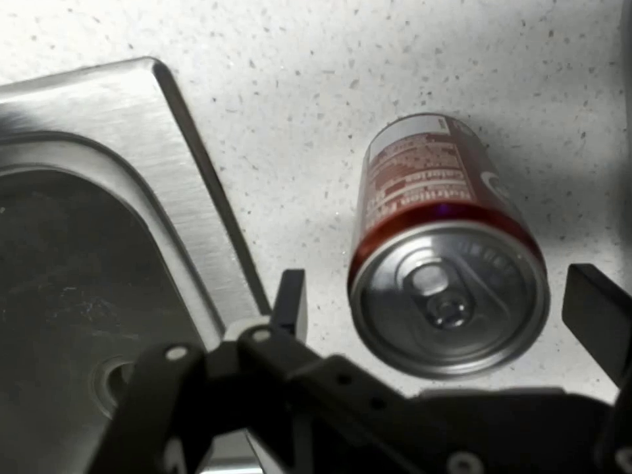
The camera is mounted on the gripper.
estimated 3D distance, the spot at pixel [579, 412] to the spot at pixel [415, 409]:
3cm
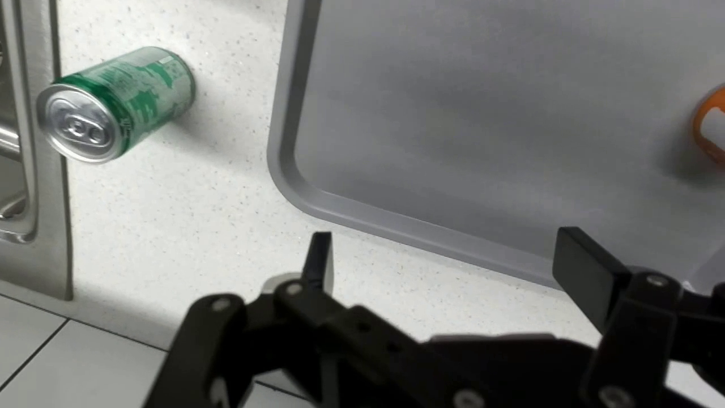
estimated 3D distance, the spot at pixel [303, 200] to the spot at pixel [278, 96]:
10cm
